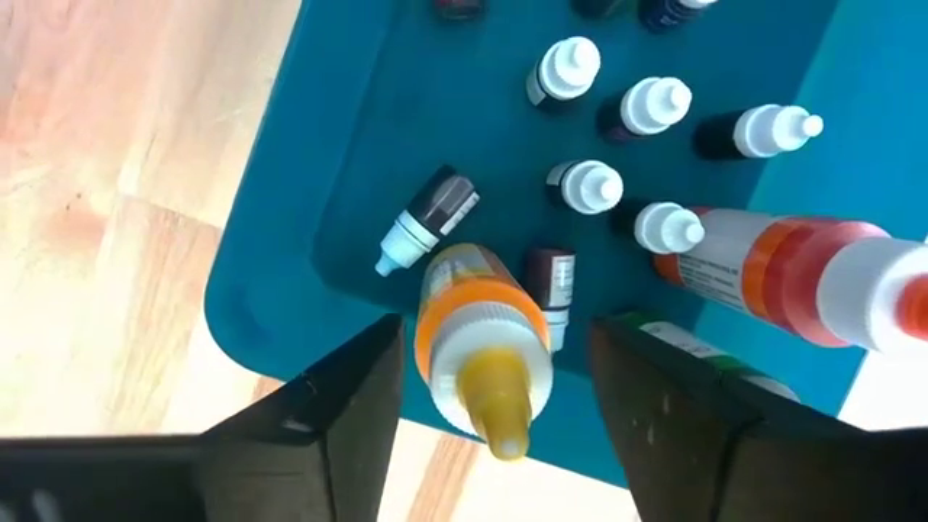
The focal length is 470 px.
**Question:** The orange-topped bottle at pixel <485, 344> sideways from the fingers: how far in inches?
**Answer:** left: 0.2

